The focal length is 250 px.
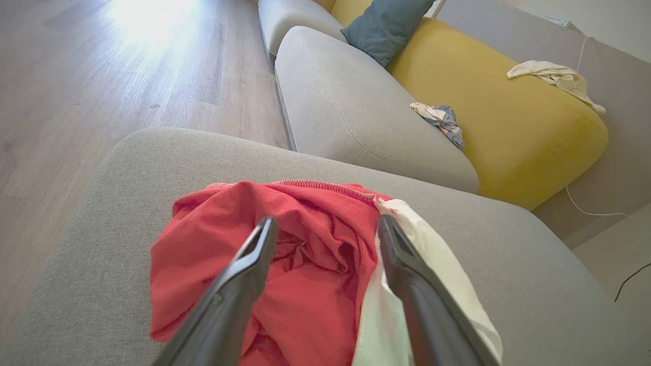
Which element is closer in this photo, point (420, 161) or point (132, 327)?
point (132, 327)

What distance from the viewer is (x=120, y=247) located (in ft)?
0.73

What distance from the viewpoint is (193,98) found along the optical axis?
105.0 centimetres

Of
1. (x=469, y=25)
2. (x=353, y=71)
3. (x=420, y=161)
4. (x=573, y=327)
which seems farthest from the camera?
(x=469, y=25)

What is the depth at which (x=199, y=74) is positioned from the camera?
1204 millimetres

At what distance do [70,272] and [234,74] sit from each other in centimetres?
134.6

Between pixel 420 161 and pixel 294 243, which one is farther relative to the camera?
pixel 420 161

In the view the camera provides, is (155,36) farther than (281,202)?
Yes

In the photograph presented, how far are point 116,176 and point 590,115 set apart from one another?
1.10 metres

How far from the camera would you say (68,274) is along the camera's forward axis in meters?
0.20

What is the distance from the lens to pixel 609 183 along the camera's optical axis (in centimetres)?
74.7

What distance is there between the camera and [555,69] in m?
0.82

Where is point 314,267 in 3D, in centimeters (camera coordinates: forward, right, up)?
(16.3, -0.7, -5.4)

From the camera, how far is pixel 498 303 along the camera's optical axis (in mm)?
383

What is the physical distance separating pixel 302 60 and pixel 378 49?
0.51m

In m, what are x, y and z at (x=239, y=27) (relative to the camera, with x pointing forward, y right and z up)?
(1.965, -0.664, 1.233)

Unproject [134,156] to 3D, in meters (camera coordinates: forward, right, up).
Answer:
(0.312, -0.237, 0.034)

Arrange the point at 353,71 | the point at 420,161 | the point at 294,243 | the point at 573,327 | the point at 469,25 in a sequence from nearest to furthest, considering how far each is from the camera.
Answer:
the point at 294,243 → the point at 573,327 → the point at 420,161 → the point at 353,71 → the point at 469,25

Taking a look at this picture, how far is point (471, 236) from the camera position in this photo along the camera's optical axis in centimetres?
49.0

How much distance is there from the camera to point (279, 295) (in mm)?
149

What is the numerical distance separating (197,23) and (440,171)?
1814 millimetres

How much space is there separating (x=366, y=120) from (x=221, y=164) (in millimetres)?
479

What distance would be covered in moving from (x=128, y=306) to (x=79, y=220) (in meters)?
0.11
